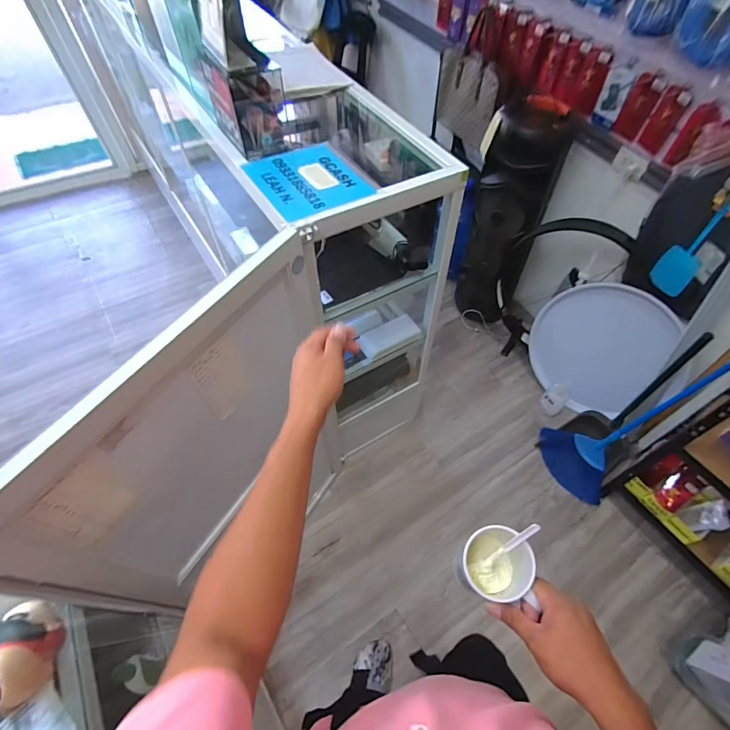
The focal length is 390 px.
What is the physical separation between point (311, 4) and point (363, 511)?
2.298 meters

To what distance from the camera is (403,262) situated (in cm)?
98.3

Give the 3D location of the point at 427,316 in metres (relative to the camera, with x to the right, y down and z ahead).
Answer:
(0.194, -0.136, 1.165)

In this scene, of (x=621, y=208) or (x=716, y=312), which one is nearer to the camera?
(x=716, y=312)

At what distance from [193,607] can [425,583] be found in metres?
1.181

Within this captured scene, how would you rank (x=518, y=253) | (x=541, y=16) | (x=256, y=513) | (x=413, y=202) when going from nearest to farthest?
(x=256, y=513)
(x=413, y=202)
(x=541, y=16)
(x=518, y=253)

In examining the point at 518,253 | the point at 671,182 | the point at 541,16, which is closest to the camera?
the point at 671,182

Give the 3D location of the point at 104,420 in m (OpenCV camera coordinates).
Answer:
(-0.329, 0.076, 0.528)

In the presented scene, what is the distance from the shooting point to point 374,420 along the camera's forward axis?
5.156 ft

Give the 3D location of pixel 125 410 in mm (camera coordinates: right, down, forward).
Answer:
(-317, 65, 554)

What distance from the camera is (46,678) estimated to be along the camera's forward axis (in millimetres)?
481

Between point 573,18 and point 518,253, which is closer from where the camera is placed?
point 573,18

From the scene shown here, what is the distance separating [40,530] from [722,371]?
1656 millimetres

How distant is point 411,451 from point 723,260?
116.7cm

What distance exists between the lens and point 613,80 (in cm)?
118.9

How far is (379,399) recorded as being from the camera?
1.371 m

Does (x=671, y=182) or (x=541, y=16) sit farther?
(x=541, y=16)

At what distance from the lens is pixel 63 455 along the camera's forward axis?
1.621 feet

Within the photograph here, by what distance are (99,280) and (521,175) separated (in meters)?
2.036

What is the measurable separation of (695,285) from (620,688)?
1.261 metres

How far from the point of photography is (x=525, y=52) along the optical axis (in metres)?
1.372

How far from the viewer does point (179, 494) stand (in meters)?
0.707

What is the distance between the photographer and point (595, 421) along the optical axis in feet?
5.170
